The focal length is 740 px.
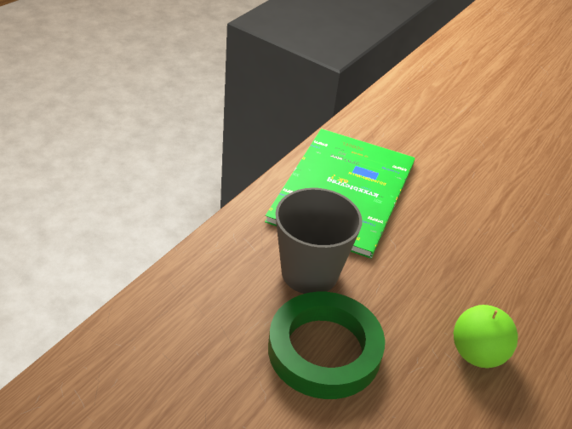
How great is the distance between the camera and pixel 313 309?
75.3 cm

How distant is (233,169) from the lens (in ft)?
5.914

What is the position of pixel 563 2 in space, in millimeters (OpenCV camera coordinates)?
(522, -398, 1381)

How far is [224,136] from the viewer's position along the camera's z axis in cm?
175.7

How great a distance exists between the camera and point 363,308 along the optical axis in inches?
29.67

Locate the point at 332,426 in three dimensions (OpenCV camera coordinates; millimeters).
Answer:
(43, 195, 677)

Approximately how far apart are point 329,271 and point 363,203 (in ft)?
0.509

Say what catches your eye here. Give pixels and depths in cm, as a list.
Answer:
- cup (317, 227): 81.5 cm
- book (352, 178): 92.6 cm

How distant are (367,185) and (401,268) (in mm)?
132

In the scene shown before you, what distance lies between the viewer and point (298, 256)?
746mm

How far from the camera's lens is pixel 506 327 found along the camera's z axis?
2.334 ft

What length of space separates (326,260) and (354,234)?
39mm

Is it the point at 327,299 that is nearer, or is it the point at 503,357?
the point at 503,357

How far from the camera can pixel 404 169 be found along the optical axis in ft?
3.112

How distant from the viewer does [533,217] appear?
919 mm

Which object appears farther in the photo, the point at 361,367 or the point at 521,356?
the point at 521,356

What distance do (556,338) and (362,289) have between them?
8.31 inches
